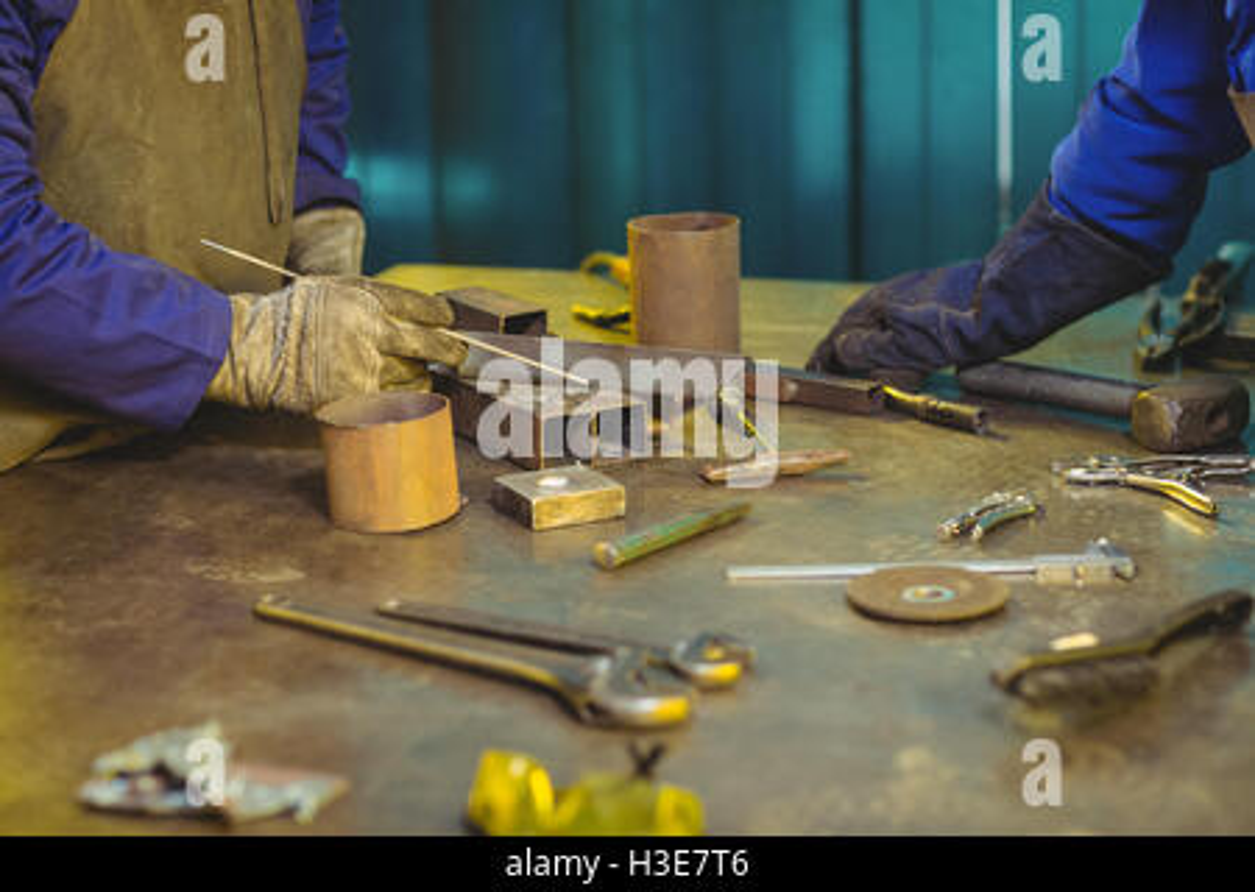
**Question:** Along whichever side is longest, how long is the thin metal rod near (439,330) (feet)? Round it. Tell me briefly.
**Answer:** around 1ft

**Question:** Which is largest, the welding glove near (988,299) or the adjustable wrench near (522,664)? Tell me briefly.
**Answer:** I'd go with the welding glove.

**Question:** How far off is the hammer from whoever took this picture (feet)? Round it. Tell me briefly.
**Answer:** The camera is 6ft from the hammer.

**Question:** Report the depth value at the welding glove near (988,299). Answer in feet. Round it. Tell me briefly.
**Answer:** That's 6ft.

